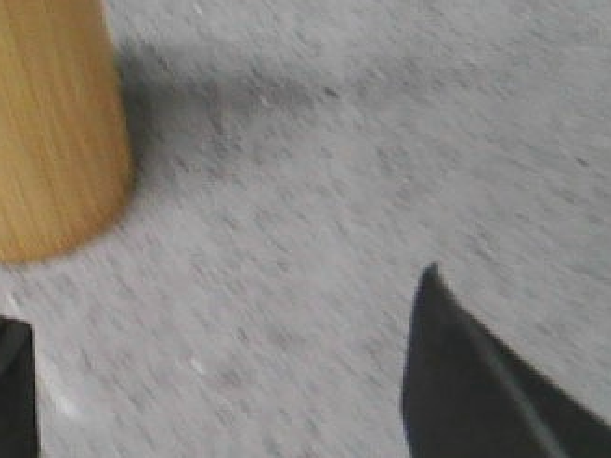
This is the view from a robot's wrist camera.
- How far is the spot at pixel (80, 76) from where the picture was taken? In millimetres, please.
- 287 mm
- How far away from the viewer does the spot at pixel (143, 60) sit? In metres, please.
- 0.402 m
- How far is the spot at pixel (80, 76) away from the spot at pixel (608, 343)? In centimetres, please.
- 19.3 cm
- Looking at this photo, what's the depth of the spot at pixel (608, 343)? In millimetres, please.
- 321 mm
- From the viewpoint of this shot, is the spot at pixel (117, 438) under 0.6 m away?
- yes
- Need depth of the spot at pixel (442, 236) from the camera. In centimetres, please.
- 34.6 cm
